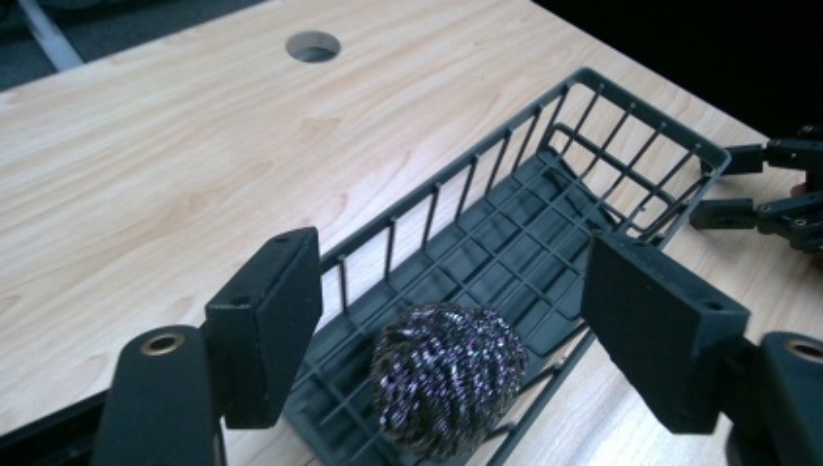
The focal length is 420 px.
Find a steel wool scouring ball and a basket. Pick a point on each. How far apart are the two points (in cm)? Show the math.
Steel wool scouring ball: pixel (449, 354), depth ≈ 14.4 cm
Basket: pixel (449, 243), depth ≈ 24.0 cm
Offset across the image ≈ 3.7 cm
Depth offset = 24.0 − 14.4 = 9.6 cm
Straight-line distance = √(offset across the image² + depth offset²) = √(3.7² + 9.6²) = 10.3 cm
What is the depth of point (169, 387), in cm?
5.5
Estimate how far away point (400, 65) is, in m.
0.383
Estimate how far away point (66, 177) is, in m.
0.278
